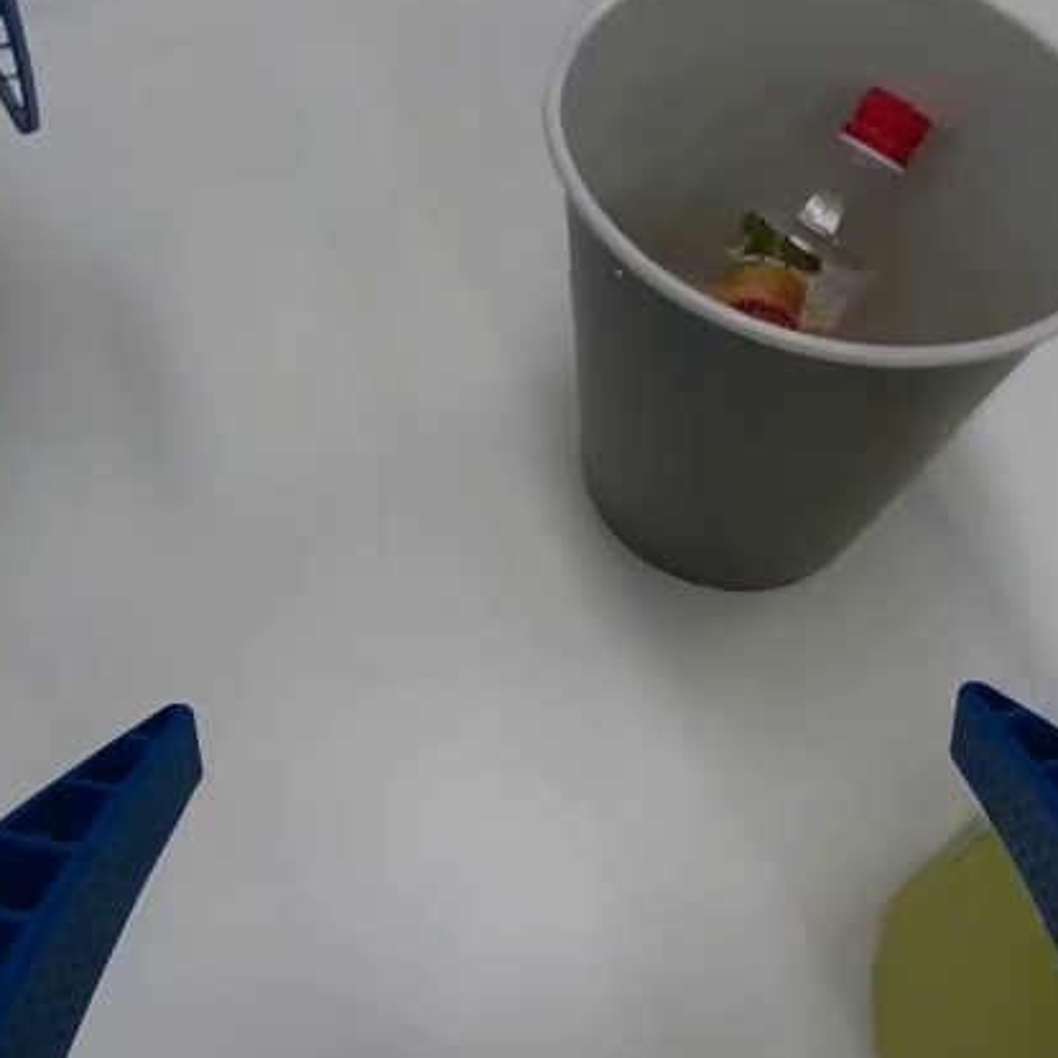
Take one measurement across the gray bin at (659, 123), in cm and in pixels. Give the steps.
True size: about 19.4 cm
Opposite edges: (584, 26), (960, 422)
Apparent size = sqrt((960 - 584)^2 + (422 - 26)^2) = 546 px
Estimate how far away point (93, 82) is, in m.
0.65
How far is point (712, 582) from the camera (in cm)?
48.5
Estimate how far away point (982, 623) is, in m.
0.49
